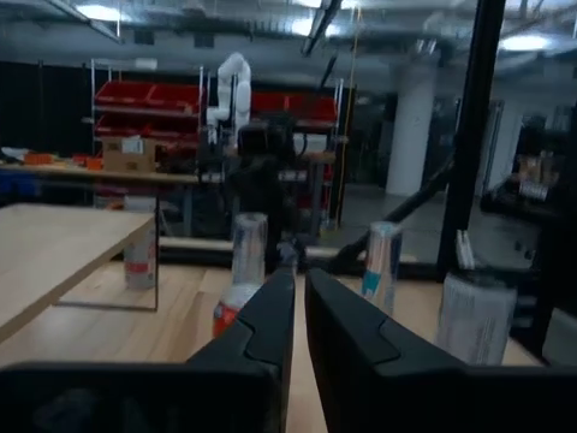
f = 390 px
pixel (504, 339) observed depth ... 341 mm
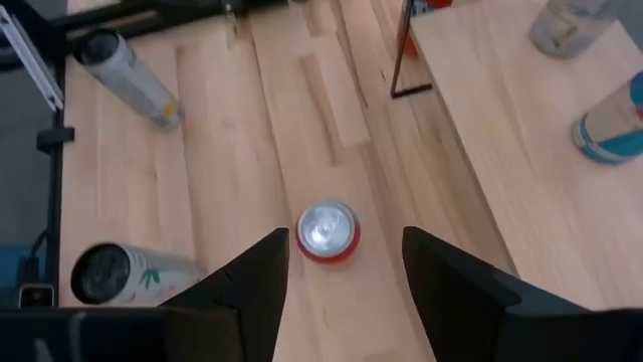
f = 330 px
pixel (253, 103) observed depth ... 509 mm
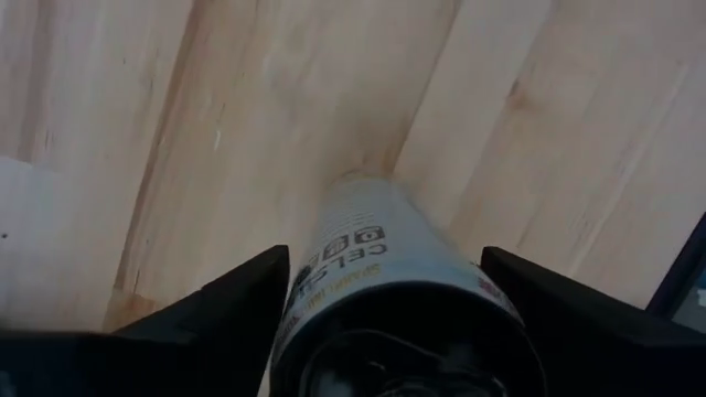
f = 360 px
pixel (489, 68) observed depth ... 204 mm
